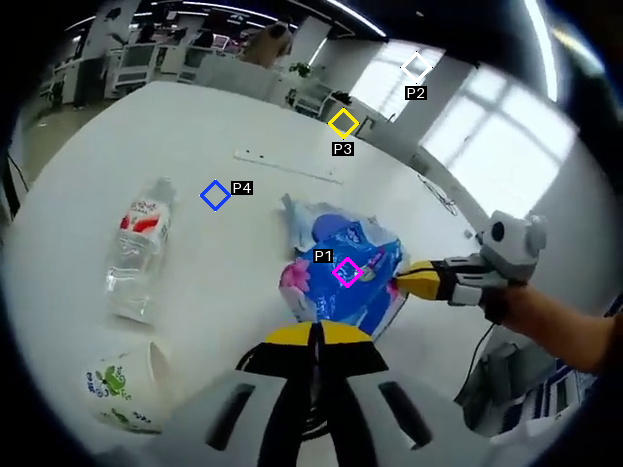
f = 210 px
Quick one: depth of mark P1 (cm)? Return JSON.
{"estimate_cm": 16.1}

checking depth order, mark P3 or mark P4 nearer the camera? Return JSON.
{"estimate": "mark P4"}

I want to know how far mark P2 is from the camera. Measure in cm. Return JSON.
{"estimate_cm": 235.1}

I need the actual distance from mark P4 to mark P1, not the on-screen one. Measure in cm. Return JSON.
{"estimate_cm": 23.8}

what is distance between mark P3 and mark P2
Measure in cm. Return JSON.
{"estimate_cm": 175.8}

